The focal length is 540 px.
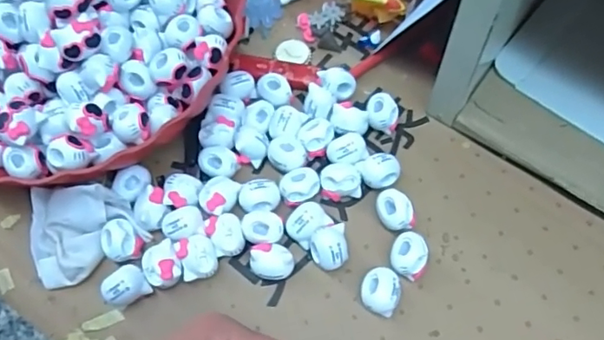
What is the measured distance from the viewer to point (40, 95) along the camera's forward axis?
35.5 cm

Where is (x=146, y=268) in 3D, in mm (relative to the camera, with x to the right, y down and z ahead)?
(-90, 57, 313)

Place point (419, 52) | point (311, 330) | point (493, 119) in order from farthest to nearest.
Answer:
point (419, 52)
point (493, 119)
point (311, 330)

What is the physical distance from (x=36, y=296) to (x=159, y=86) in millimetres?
148

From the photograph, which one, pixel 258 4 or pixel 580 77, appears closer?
pixel 580 77

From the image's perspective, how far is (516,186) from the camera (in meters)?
0.355

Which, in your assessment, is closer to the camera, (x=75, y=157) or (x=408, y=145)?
(x=75, y=157)

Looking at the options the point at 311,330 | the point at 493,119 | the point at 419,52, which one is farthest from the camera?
the point at 419,52

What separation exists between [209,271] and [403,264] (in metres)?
0.112

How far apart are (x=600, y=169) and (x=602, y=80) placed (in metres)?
0.071

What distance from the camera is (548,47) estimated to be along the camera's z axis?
1.249 ft

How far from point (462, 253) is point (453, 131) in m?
0.088

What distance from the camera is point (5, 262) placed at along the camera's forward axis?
1.109 feet

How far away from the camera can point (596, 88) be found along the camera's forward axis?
372 mm

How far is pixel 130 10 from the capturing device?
36.5cm

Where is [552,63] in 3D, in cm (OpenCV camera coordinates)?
(17.4, -7.4, 37.7)

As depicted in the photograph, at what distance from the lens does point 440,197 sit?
35.1 centimetres

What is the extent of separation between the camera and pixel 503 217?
0.344 m

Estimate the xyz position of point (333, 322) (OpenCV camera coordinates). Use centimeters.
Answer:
(1.8, 8.8, 31.3)

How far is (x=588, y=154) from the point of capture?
1.145 ft

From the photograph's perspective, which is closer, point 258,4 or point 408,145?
point 408,145

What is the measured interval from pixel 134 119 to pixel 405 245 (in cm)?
17.5
